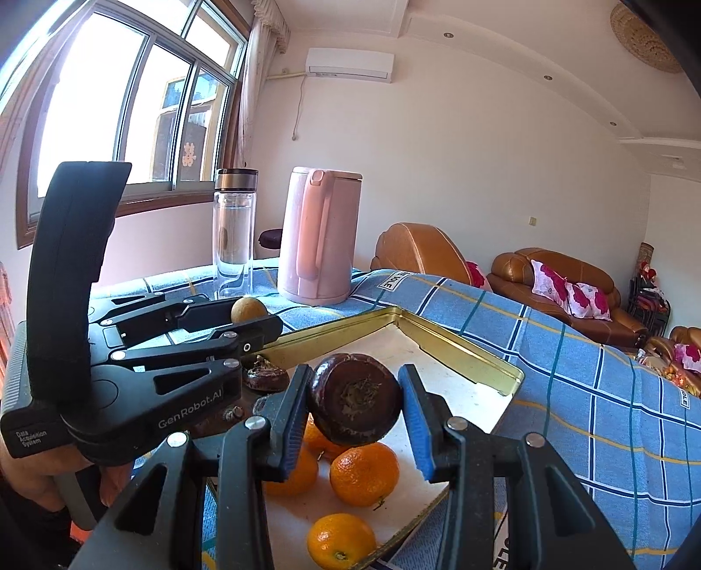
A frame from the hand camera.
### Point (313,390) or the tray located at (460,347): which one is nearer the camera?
That's point (313,390).

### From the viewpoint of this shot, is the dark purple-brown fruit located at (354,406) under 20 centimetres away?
Yes

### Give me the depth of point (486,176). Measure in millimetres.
Around 2193 millimetres.

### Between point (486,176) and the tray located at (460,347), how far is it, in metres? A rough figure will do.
Just about 2.57 metres.

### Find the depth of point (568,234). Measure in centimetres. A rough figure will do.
About 230 centimetres.

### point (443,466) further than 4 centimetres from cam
Yes

